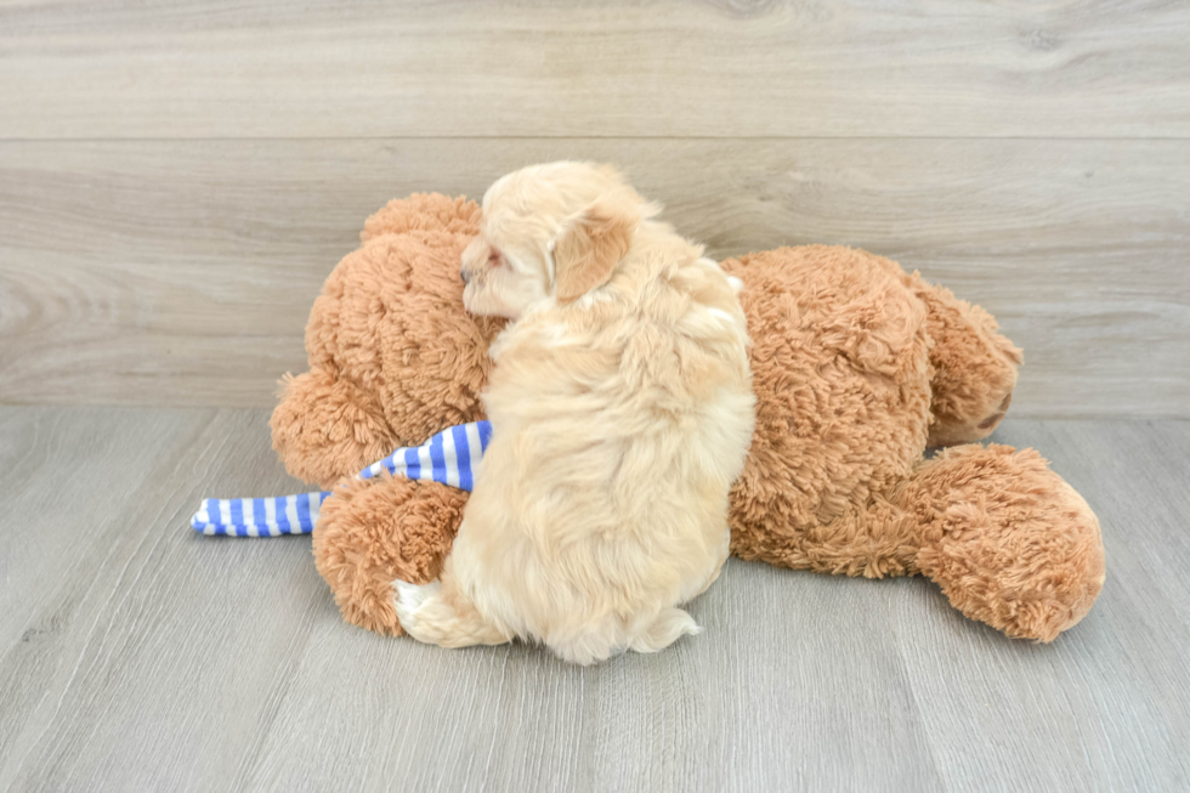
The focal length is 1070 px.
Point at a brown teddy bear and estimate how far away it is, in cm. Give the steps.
Location: (799, 468)
Edge pixels: (289, 377), (1091, 510)
Span in pixels = √((1091 − 289)² + (510 − 377)²) = 813 px
Physical span ≈ 41.0 cm
Depth = focal length × physical span ÷ span in pixels = 1070 × 41.0 ÷ 813 = 54.0 cm
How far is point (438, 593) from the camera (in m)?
0.522
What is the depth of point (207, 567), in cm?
58.6
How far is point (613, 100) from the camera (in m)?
0.605
